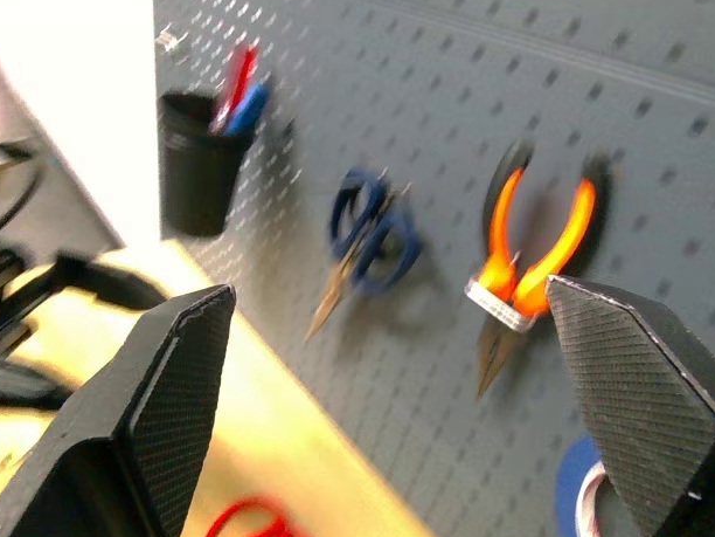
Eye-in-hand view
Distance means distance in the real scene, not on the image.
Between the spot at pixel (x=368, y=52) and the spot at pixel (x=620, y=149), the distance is 7.4 inches.
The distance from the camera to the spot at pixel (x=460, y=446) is 14.3 inches.
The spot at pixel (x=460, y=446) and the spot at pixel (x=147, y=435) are 13.5 inches apart.
